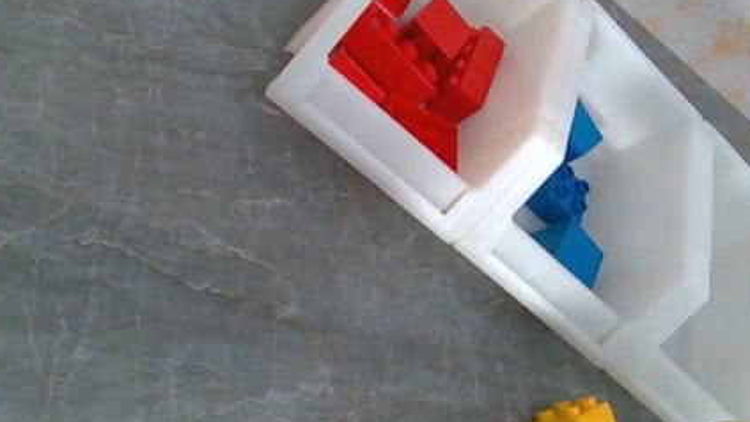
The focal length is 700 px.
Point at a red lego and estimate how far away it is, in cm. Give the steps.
Pixel: (467, 82)
Opposite edges: (452, 65), (489, 86)
Span in the image = sqrt((489 - 452)^2 + (86 - 65)^2) = 43 px
Real span: about 2.5 cm
Depth = focal length * real span / span in the image = 700 * 2.5 / 43 = 40.7 cm
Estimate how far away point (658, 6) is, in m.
0.667
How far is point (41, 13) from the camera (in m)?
0.294
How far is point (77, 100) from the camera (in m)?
0.290
